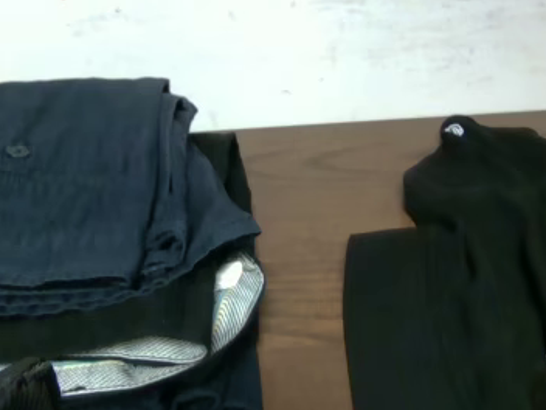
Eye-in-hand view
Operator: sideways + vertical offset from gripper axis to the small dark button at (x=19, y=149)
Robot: left: 17.8 centimeters and down: 3.9 centimeters
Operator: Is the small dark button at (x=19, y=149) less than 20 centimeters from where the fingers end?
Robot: no
